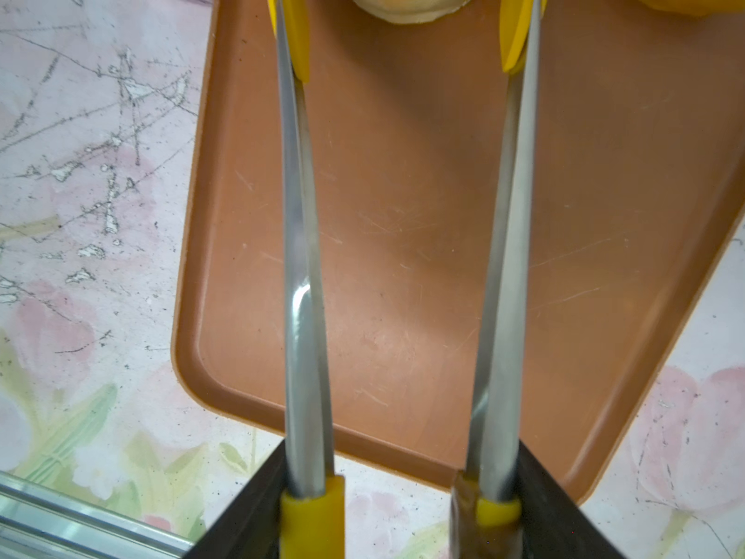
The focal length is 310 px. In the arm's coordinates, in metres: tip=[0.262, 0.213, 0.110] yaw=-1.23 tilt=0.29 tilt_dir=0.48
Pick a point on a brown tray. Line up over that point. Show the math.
Brown tray: pixel (671, 98)
Spot straight below the gripper: (404, 336)
Gap right in the picture ≈ 0.129 m
Gap up in the picture ≈ 0.119 m
Picture right, in the arm's axes = (cos(yaw), sin(yaw)) = (cos(-1.23), sin(-1.23)) = (0.334, -0.942)
Picture up, in the arm's axes = (-sin(yaw), cos(yaw)) = (0.942, 0.334)
Move = gap right * picture right + gap up * picture up = 0.129 * (0.334, -0.942) + 0.119 * (0.942, 0.334) = (0.155, -0.082) m
Goal = tip + move = (0.262, 0.213) + (0.155, -0.082) = (0.417, 0.131) m
Length of the move = sqrt(0.155^2 + (-0.082)^2) = 0.175 m
Lined up already (within 0.02 m)? 0.175 >= 0.02, so no
